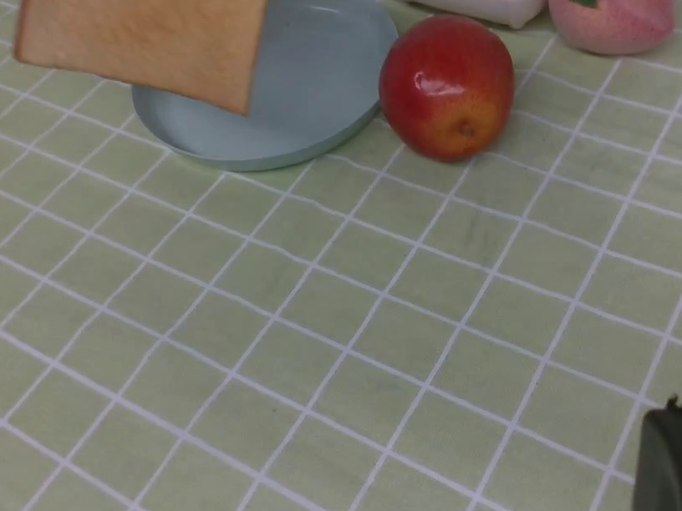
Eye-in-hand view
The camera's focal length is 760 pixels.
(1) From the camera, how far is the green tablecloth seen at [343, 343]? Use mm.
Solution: 403 mm
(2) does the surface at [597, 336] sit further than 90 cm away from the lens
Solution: no
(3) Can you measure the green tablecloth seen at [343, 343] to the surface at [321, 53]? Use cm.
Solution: 24.2 cm
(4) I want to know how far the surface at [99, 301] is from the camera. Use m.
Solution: 0.453 m
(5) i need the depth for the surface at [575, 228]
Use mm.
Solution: 420 mm
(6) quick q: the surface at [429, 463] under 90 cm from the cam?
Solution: yes
